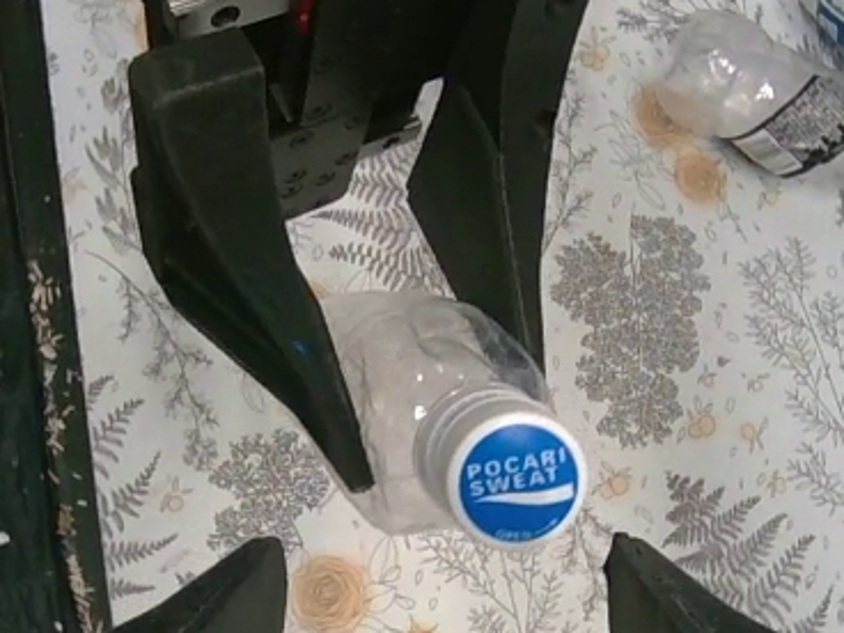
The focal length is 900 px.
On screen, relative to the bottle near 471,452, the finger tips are lower.
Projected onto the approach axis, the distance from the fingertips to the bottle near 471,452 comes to 3.1 cm.
